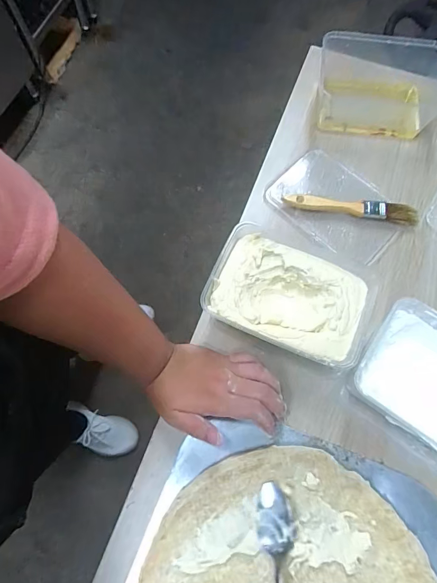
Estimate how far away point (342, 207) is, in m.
0.483
